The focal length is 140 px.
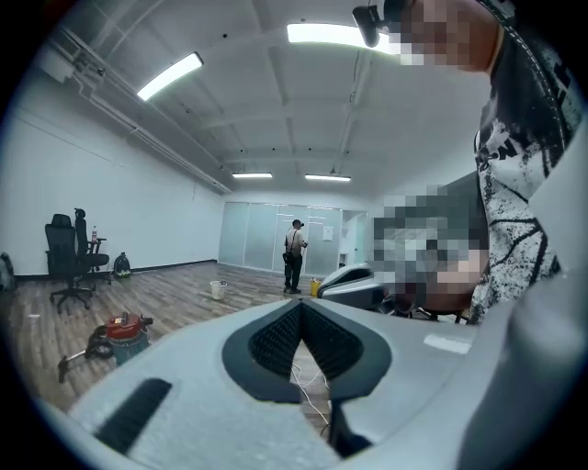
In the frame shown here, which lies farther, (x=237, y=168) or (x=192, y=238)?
(x=237, y=168)

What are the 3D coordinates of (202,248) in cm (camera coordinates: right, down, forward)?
(-330.2, 59.6, 420.7)

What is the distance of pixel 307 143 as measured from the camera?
11.159ft

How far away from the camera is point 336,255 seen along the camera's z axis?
14.484ft

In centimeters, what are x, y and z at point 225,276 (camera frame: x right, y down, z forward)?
(-189.1, 118.7, 325.8)

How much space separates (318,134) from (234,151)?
262.5cm

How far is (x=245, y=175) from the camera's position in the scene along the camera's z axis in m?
3.601

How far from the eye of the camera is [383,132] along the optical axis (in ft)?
8.393

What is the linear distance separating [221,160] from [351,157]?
4049 millimetres

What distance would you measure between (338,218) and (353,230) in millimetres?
781

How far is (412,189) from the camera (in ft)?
7.717

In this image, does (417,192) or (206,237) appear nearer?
(417,192)

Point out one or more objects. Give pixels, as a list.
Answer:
- vacuum cleaner (124, 331)

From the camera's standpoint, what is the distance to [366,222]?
453.1cm

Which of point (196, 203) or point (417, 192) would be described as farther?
point (196, 203)

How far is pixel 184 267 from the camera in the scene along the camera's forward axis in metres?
3.264

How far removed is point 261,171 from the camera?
15.571ft

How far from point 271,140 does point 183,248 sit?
3.998 metres
